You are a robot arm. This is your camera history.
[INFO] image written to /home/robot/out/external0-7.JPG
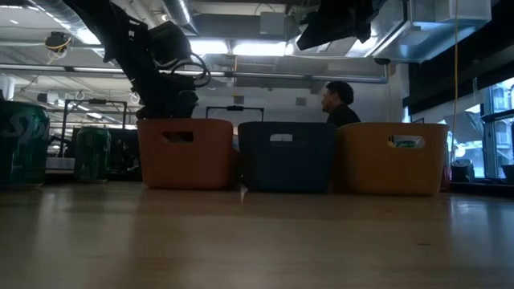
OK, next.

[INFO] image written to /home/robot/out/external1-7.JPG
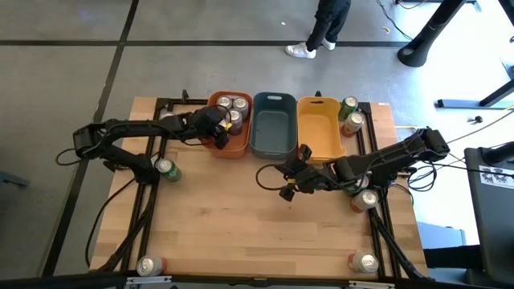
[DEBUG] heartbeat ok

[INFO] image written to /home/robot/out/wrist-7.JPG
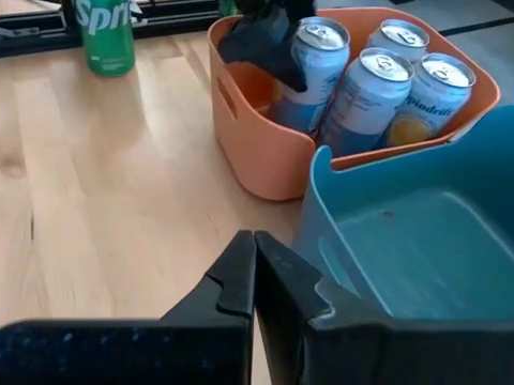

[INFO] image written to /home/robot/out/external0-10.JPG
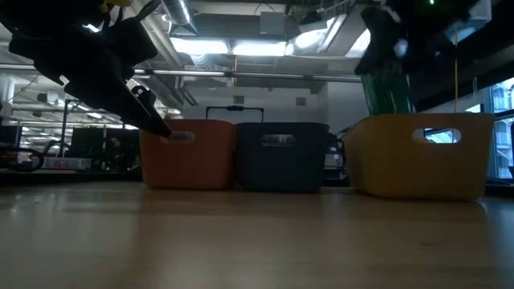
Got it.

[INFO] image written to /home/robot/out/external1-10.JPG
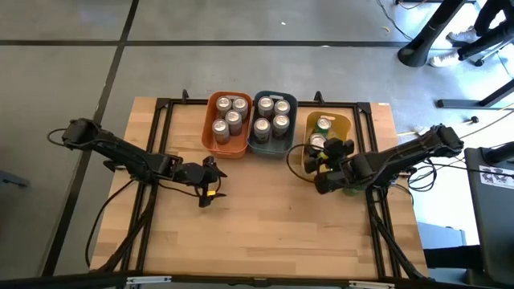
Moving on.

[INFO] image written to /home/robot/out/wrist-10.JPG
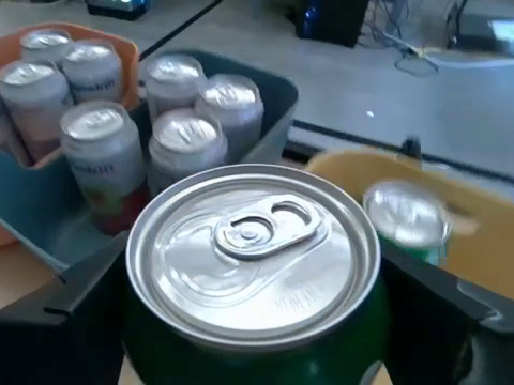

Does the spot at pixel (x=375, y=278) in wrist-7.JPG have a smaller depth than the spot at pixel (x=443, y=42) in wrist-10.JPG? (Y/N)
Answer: Y
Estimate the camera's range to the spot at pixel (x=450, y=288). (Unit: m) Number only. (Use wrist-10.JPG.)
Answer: 0.074
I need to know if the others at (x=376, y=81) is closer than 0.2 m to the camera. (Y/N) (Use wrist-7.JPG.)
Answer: N
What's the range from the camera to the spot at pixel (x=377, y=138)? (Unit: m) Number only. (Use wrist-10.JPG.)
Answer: 1.889
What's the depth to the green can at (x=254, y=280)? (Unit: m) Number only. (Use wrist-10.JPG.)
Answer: 0.077
